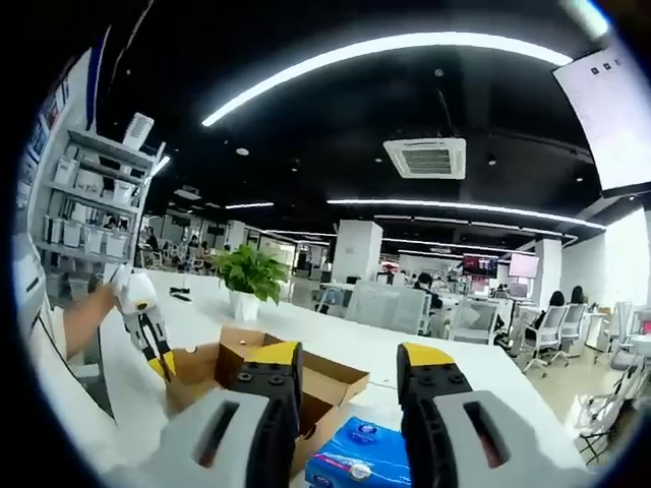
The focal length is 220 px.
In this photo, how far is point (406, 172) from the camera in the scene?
110.04 inches

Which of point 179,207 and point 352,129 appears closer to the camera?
point 352,129

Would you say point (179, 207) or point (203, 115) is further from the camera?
point (179, 207)

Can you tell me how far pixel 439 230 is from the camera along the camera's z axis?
17.254 ft

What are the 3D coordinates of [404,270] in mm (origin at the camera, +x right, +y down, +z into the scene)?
(1592, 599, 5421)

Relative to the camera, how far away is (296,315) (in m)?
1.114

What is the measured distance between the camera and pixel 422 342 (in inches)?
36.24

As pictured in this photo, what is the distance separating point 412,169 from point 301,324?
8.203 feet

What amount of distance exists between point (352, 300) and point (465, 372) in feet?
2.762

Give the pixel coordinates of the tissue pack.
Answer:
(358,468)

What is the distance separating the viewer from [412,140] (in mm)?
2066

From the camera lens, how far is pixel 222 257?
0.847 m

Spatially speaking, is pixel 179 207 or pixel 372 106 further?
pixel 179 207

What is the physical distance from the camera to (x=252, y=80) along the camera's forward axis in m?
1.566

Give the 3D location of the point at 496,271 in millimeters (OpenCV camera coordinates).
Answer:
(2415, 378, 2727)

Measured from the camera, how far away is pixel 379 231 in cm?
583.4

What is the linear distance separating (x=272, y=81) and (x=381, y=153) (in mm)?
1808

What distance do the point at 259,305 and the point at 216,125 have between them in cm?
278.0
